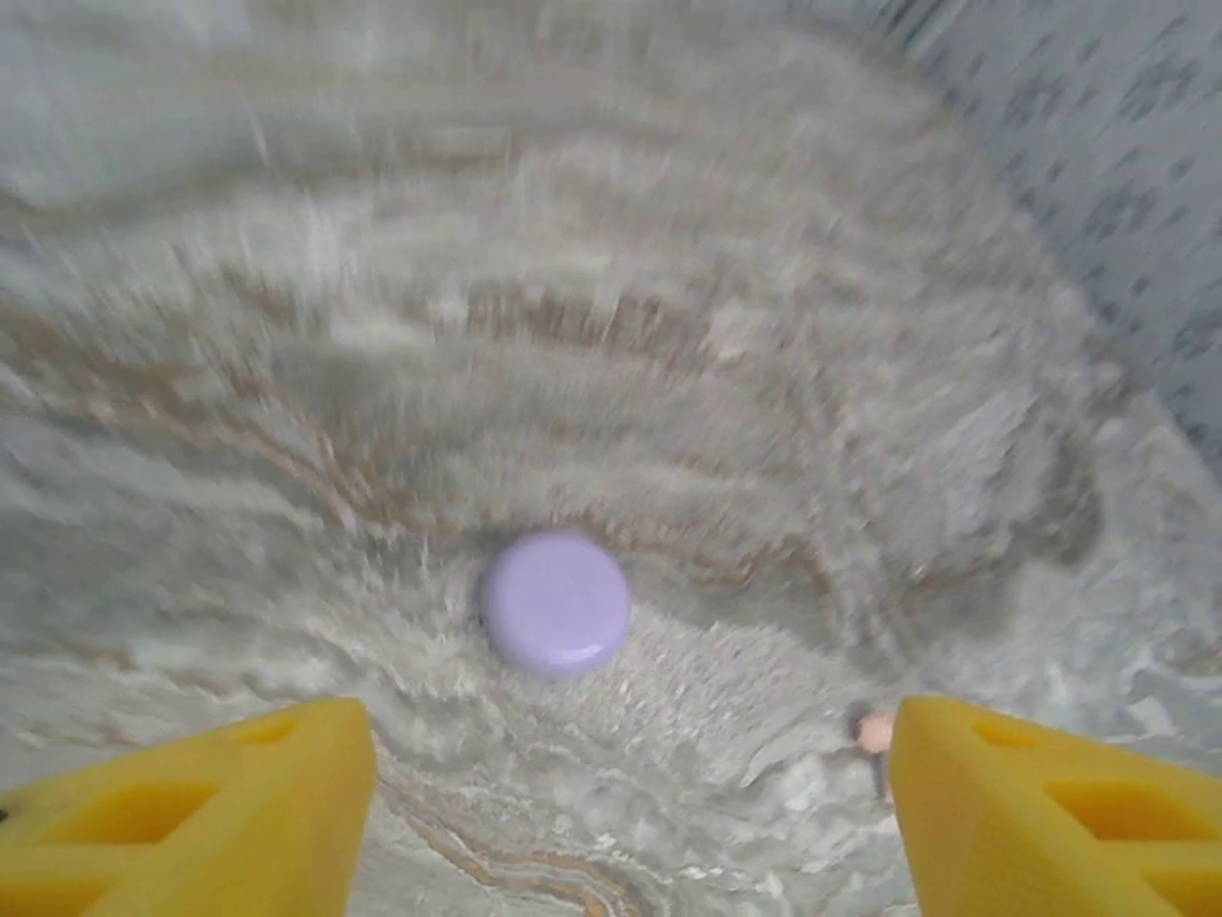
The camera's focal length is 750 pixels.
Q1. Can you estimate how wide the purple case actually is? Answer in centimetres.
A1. Roughly 4.9cm

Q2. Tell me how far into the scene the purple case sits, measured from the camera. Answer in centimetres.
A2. Roughly 24.3cm

